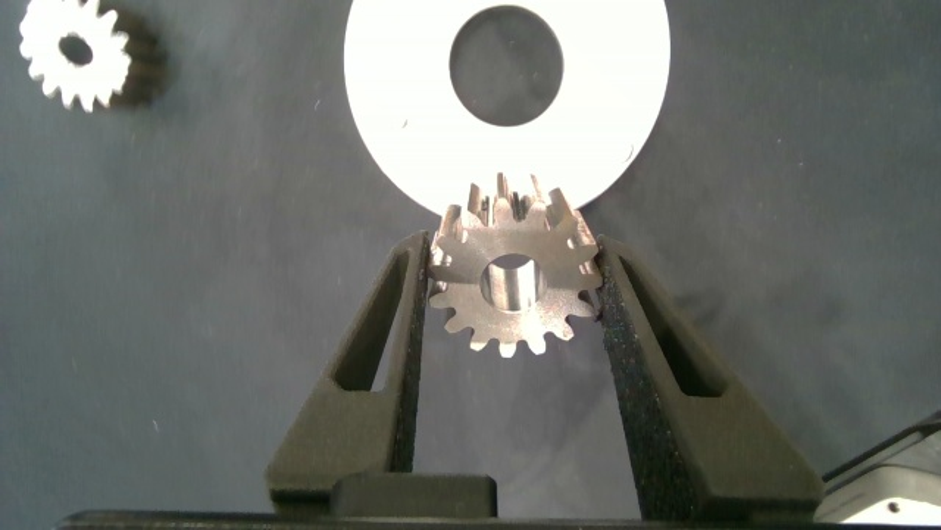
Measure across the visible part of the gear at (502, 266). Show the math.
Real size ~ 3.9 cm
Edges: (431, 266), (594, 266)
Size in the image = 594 - 431 = 163 px
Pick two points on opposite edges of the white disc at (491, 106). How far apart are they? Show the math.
Real size ~ 13.6 cm
Edges: (352, 106), (659, 106)
Size in the image = 659 - 352 = 307 px
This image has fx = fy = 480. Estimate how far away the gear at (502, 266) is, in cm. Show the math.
Depth = focal length * real size / size in the image = 480 * 3.9 / 163 = 11.5 cm
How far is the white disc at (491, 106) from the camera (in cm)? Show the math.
Depth = focal length * real size / size in the image = 480 * 13.6 / 307 = 21.3 cm
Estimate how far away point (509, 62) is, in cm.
21.0
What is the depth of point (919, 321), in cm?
24.1
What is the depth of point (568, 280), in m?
0.113
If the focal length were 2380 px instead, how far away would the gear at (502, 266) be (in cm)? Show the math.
Depth = focal length * real size / size in the image = 2380 * 3.9 / 163 = 56.9 cm
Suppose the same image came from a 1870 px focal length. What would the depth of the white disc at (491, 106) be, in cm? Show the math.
Depth = focal length * real size / size in the image = 1870 * 13.6 / 307 = 82.8 cm
